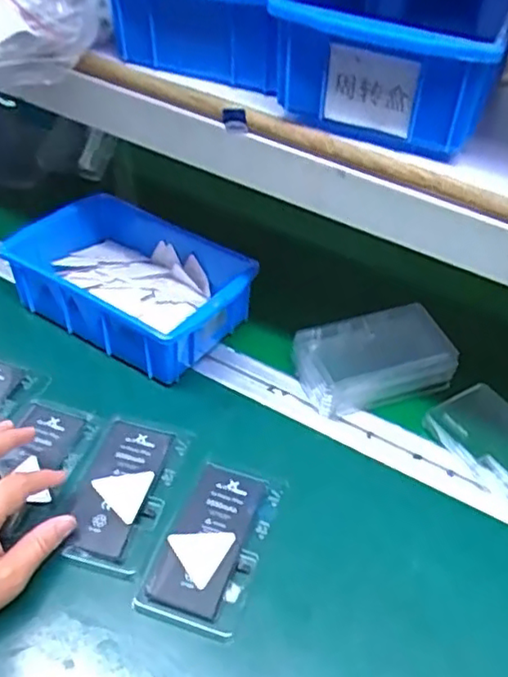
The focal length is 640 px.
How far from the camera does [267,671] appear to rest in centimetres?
39.7

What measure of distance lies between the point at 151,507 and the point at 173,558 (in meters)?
0.046

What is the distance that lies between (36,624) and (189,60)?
0.392 m

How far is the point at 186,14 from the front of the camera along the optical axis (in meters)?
0.425

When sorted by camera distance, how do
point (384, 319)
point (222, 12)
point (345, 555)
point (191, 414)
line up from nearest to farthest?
point (222, 12) → point (345, 555) → point (191, 414) → point (384, 319)

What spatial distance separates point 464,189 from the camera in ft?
1.253

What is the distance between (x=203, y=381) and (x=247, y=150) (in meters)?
0.211

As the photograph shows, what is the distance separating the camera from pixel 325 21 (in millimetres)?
371

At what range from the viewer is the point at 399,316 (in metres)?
0.597

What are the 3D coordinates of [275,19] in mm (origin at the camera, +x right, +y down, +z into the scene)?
(13, -176, 377)

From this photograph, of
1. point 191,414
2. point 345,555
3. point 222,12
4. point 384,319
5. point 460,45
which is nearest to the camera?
point 460,45

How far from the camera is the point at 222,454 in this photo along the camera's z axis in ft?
1.656

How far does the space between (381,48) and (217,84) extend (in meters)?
0.138

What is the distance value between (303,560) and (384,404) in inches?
6.68

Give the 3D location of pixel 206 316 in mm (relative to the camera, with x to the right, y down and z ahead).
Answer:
(-39, -17, 542)

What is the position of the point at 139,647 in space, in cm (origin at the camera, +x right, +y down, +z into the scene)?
(-7.6, 20.5, 40.9)

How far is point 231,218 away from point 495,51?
45.8 centimetres

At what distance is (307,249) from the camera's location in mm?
836

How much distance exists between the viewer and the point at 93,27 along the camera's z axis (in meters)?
0.467

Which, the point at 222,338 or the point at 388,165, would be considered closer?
the point at 388,165

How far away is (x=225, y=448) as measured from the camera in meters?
0.509

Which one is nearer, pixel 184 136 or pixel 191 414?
pixel 184 136
